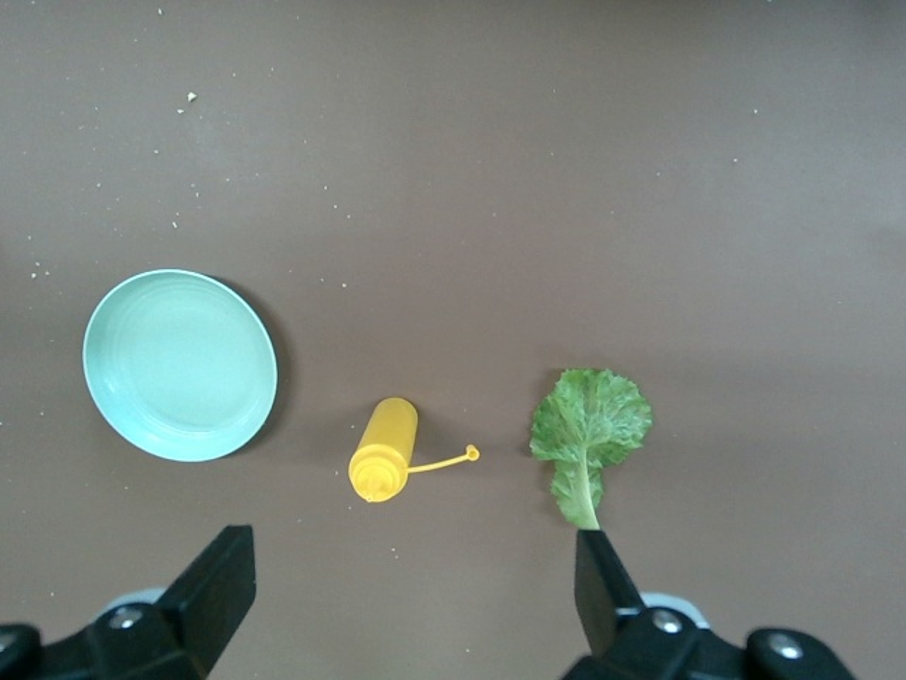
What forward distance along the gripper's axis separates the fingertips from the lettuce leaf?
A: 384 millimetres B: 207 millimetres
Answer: A
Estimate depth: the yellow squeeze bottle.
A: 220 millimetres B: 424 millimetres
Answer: B
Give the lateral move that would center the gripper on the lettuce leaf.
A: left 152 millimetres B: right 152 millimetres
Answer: B
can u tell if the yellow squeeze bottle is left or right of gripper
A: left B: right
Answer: A
